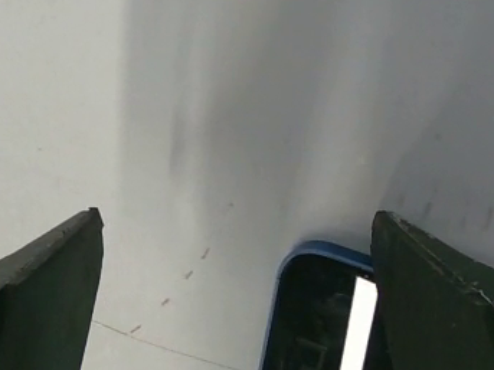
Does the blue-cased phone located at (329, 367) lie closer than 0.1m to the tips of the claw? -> Yes
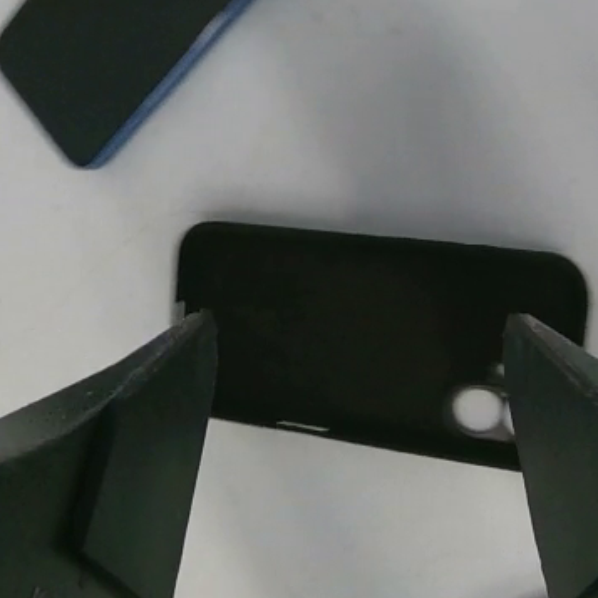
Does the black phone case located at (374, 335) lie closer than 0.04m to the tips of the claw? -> No
